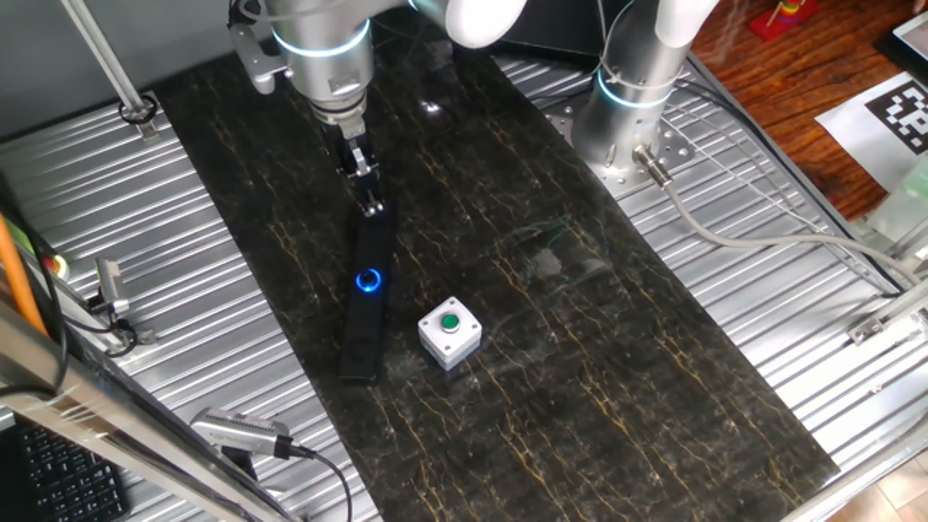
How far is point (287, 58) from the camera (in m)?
0.710
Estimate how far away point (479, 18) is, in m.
0.627
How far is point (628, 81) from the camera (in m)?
1.042
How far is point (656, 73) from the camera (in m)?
1.016
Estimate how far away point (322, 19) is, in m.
0.647
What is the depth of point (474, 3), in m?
0.612
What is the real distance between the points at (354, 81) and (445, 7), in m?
0.160
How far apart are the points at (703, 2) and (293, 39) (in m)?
0.566
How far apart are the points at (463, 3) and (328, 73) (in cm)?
17.7
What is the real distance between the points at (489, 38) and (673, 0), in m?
0.350
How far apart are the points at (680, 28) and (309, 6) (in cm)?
54.9
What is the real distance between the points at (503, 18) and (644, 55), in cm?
41.2
